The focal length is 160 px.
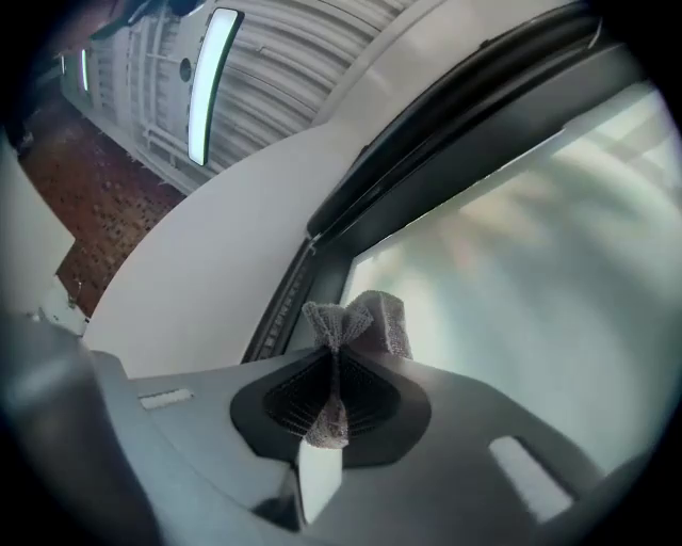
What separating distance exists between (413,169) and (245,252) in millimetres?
334

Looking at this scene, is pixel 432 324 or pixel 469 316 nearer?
pixel 469 316

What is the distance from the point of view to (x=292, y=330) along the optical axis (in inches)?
8.56

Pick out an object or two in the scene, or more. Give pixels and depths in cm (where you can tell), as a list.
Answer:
- glass (533, 268)
- cloth (357, 321): 10.9 cm

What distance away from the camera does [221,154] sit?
1319 mm

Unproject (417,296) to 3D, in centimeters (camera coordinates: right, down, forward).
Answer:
(8.0, 2.7, 15.8)

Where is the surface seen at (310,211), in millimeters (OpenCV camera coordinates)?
(-89, -179, 461)

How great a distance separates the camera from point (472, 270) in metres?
0.119

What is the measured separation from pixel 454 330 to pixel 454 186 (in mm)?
173

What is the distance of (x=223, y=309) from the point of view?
0.250m

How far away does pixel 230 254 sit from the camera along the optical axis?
0.293 metres

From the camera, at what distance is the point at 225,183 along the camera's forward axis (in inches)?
13.10

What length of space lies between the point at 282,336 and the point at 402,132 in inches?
11.68

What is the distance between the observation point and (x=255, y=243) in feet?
1.087

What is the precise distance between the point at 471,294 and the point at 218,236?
0.416 metres

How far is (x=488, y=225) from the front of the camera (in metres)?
0.120

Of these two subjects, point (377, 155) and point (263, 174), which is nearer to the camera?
point (377, 155)
